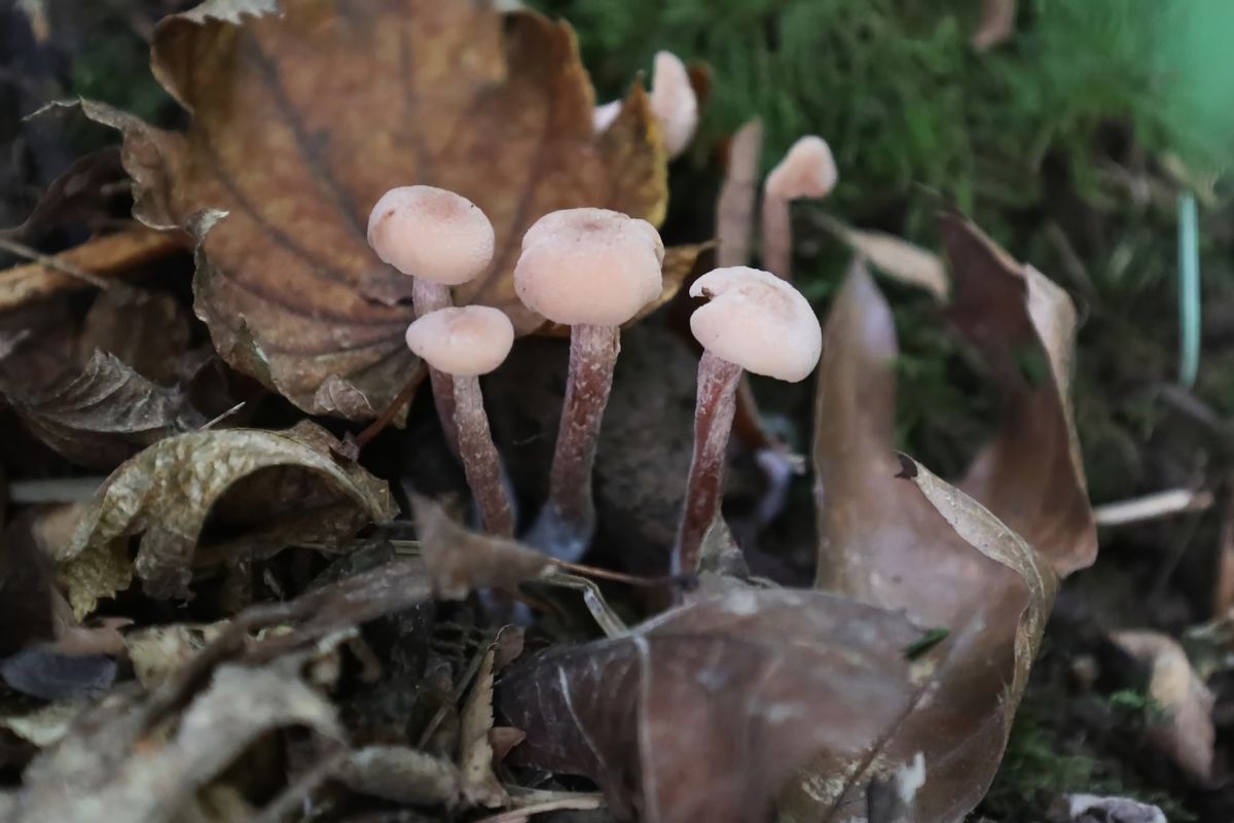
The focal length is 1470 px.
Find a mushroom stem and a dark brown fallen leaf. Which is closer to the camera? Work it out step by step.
Mushroom stem: pixel (578, 443), depth ≈ 18.2 cm
Dark brown fallen leaf: pixel (1028, 397), depth ≈ 20.7 cm
Compare the depths: 18.2 < 20.7
Closer to the camera: mushroom stem
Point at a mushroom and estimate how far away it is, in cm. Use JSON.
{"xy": [593, 310], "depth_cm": 15.9}
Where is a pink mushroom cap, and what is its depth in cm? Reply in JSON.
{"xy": [588, 266], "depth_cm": 15.7}
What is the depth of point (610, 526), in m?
0.20
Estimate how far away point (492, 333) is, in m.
0.16
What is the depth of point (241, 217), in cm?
18.5
